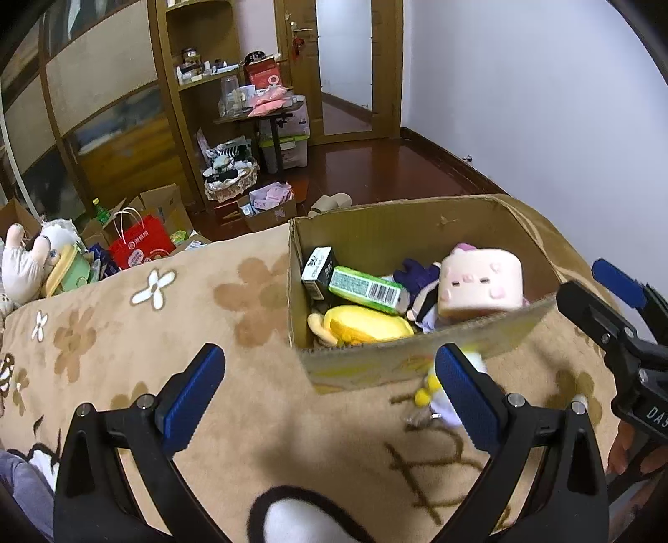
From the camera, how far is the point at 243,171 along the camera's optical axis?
110.9 cm

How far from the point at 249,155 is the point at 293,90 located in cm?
64.7

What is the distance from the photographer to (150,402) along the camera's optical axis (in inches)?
2.37

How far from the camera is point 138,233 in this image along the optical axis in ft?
2.382

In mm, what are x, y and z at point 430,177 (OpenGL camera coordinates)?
(634, 605, -1469)

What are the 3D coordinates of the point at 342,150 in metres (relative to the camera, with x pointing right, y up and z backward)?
(0.085, 0.895, -1.749)

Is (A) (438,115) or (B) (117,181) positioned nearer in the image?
(B) (117,181)

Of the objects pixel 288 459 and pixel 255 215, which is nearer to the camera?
pixel 288 459

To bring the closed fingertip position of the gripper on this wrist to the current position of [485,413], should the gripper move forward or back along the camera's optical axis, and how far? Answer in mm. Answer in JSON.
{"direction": "back", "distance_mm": 69}

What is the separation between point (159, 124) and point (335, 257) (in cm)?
123.6

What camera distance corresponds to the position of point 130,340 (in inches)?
11.01

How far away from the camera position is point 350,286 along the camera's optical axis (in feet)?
0.831

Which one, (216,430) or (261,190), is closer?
(216,430)

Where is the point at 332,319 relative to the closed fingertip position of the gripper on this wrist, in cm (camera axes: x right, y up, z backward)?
(0.2, -0.6, -9.3)

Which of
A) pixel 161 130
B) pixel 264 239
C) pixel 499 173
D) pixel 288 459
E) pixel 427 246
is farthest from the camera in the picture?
pixel 499 173

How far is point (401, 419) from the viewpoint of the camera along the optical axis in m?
0.211

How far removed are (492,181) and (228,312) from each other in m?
1.525

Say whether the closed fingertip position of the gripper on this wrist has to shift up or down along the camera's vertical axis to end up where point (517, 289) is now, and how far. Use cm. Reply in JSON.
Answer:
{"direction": "up", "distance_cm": 2.1}

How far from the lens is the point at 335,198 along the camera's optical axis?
3.778ft

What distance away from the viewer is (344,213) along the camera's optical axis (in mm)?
250

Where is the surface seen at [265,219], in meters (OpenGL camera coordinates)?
(-0.283, 0.230, -1.076)

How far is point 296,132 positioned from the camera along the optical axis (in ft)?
4.243

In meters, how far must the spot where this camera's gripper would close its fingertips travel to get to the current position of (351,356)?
0.044

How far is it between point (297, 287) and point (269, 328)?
0.095m

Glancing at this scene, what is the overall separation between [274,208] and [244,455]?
99.8 centimetres

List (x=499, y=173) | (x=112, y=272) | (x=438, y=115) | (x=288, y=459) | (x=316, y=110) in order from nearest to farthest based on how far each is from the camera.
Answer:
(x=288, y=459)
(x=112, y=272)
(x=499, y=173)
(x=438, y=115)
(x=316, y=110)

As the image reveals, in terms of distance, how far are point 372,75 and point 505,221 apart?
1.897 m
